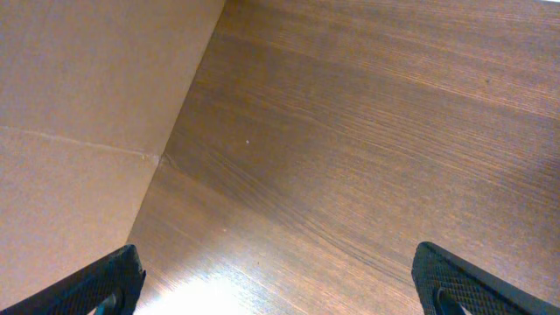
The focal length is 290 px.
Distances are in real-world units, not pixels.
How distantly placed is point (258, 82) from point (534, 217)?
0.440 m

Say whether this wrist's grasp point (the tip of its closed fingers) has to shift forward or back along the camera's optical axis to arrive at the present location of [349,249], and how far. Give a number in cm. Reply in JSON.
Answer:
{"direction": "forward", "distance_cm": 31.9}

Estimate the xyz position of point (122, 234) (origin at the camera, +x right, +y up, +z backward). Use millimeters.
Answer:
(-318, -152, -564)

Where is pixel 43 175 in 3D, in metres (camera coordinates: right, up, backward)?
(-0.332, -0.024, -0.392)

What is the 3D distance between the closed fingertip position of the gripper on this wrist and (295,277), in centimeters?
37.5

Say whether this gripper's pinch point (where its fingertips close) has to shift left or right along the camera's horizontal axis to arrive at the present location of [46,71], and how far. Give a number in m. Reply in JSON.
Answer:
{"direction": "left", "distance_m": 0.290}

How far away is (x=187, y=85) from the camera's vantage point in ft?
1.832

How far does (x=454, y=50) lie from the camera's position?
402 millimetres

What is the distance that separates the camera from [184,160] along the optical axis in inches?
21.56

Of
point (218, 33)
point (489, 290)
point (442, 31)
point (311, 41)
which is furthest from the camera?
point (218, 33)

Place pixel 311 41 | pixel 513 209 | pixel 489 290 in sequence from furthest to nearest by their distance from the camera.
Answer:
1. pixel 311 41
2. pixel 513 209
3. pixel 489 290

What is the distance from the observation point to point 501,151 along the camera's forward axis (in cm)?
36.3

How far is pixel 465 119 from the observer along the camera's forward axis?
38.4cm

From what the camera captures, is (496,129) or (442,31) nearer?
(496,129)

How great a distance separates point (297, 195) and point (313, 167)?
0.052 m

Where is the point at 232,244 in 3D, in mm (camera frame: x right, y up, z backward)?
(-83, -147, -485)

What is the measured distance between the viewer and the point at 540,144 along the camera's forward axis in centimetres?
35.0

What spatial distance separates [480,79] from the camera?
15.12 inches

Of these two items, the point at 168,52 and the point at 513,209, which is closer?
the point at 513,209

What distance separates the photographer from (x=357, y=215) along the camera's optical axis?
0.417 metres

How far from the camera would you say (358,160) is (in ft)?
1.405

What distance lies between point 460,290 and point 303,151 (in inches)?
15.49

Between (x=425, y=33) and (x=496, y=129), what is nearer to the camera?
(x=496, y=129)

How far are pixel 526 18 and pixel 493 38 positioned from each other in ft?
0.137

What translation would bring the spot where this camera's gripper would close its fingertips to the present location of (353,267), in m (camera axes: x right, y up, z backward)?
(0.105, -0.124, -0.314)

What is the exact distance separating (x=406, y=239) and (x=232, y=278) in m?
0.284

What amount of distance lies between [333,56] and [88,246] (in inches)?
21.40
